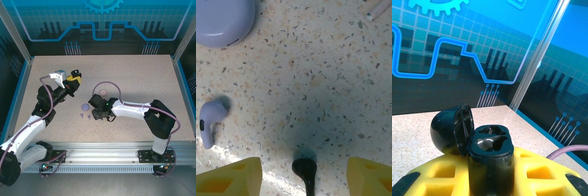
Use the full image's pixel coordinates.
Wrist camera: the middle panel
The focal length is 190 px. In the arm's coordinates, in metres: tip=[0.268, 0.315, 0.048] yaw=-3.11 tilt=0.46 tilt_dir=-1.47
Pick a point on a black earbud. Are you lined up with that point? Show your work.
Black earbud: at (307, 174)
Where the gripper would land: (305, 146)
Error right in the picture: about 0.001 m
Error up in the picture: about -0.017 m
Picture right, in the arm's axes = (cos(yaw), sin(yaw)) = (cos(-3.11), sin(-3.11)) = (-1.000, -0.032)
Picture up, in the arm's axes = (-sin(yaw), cos(yaw)) = (0.032, -1.000)
Move = error right * picture right + error up * picture up = 0.001 * (-1.000, -0.032) + (-0.017) * (0.032, -1.000) = (-0.002, 0.017) m
Goal = tip + move = (0.268, 0.315) + (-0.002, 0.017) = (0.266, 0.332) m
Distance to move = sqrt((-0.002)^2 + 0.017^2) = 0.017 m
Lined up (within 0.02 m)? 0.017 < 0.02, so yes
